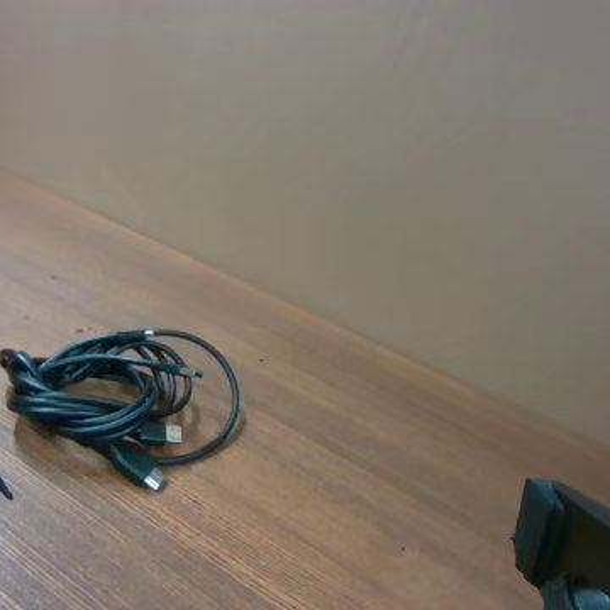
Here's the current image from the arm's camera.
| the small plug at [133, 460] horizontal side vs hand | left |
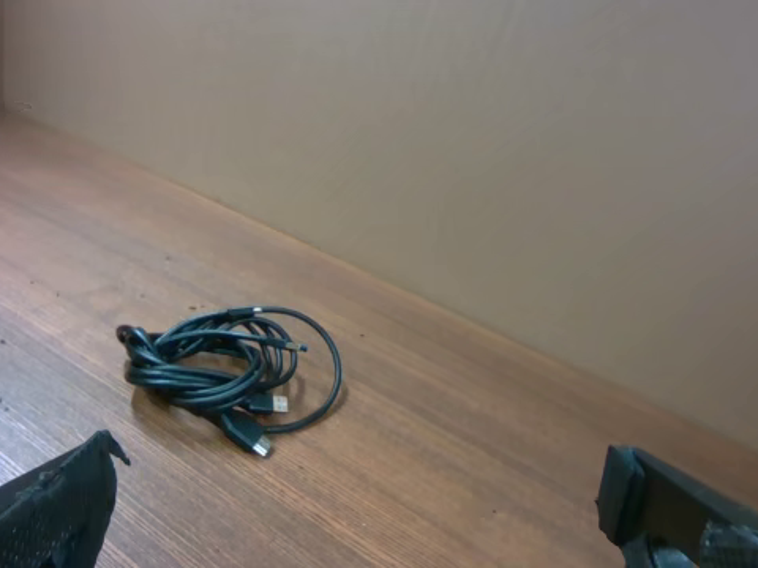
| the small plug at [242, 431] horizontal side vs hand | left |
